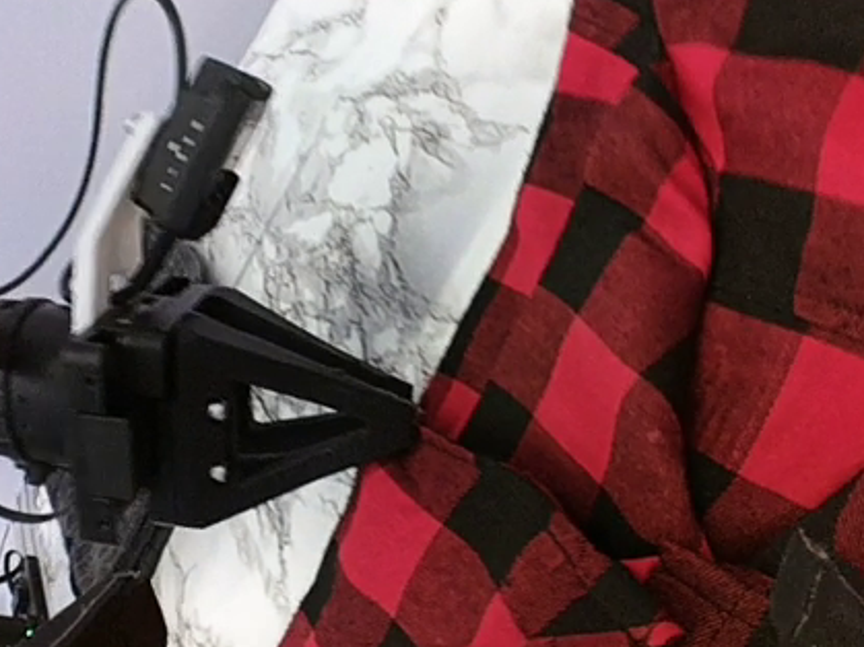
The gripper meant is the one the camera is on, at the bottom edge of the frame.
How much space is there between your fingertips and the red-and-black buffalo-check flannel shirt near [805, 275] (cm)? 12.9
